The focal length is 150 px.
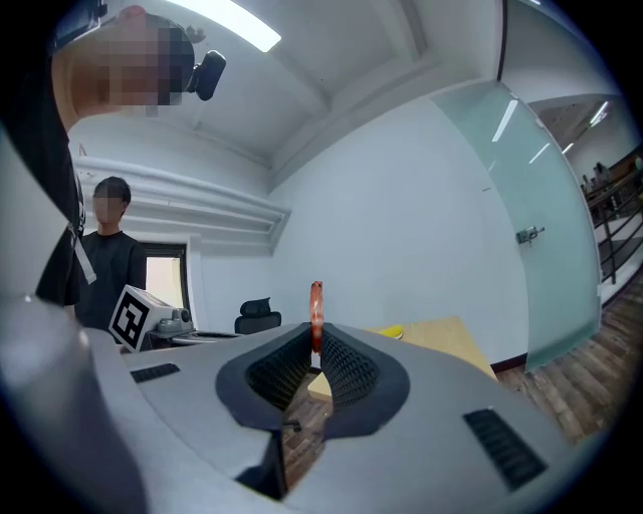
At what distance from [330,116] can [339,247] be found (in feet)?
6.04

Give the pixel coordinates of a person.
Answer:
(101,251)

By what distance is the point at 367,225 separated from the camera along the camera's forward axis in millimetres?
1271

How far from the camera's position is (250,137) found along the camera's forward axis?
1.85m

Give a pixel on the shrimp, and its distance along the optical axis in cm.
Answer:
[315,307], 11.1 cm

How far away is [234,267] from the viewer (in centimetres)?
163.8

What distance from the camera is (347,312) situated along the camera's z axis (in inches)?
54.01

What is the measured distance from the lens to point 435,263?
949mm

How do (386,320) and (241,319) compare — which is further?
(241,319)

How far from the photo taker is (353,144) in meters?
1.34

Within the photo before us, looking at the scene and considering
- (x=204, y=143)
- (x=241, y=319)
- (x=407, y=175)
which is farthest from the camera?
(x=204, y=143)

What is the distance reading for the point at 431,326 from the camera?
653 millimetres

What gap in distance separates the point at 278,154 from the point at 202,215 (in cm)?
165.0

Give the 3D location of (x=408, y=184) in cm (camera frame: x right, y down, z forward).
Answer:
(69.5, -55.5, 105.5)

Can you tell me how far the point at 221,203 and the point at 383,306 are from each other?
1.76 metres

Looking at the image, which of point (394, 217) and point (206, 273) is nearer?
point (394, 217)

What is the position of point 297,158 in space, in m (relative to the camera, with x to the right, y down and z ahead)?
(-0.346, -1.398, 1.993)

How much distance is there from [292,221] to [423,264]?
1.46 metres

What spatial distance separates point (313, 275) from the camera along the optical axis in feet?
5.29
